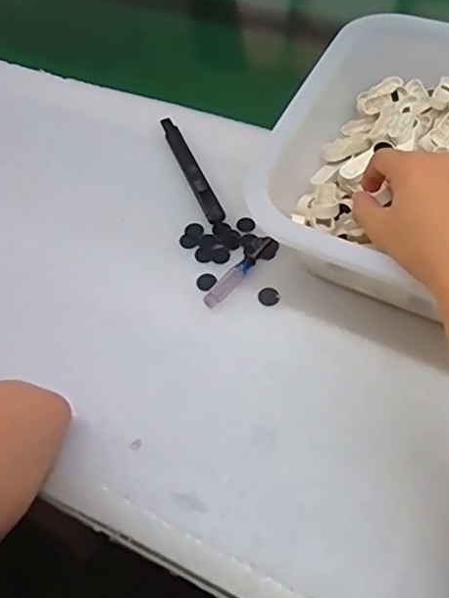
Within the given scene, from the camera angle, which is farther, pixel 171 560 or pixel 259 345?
pixel 259 345

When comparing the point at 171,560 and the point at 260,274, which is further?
the point at 260,274

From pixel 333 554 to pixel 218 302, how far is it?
0.565 ft

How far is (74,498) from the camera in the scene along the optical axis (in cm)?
36.5

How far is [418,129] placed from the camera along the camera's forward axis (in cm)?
44.2

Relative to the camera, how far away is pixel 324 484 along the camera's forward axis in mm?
361

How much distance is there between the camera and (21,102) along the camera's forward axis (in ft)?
1.99

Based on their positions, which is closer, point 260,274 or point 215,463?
point 215,463

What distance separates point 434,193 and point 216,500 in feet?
0.70

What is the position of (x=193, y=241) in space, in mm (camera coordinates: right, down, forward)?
(-24, -47, 462)

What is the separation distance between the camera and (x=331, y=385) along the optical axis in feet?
1.29

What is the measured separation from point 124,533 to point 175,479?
0.04 metres

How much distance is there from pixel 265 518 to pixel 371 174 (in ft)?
0.73

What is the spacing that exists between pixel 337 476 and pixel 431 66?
358 mm

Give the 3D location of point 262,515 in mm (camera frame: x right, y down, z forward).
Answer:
(22, 119, 349)

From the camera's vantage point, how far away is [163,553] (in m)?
0.35

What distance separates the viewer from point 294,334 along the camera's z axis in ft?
1.36

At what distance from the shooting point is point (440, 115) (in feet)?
1.49

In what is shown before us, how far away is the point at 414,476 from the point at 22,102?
520 mm

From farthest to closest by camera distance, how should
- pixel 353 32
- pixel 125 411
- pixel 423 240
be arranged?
pixel 353 32 → pixel 125 411 → pixel 423 240

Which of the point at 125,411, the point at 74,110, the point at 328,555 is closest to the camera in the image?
the point at 328,555

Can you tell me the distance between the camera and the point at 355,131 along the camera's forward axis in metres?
0.47

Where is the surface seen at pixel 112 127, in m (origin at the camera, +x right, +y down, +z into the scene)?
(-0.114, -0.174, 0.571)
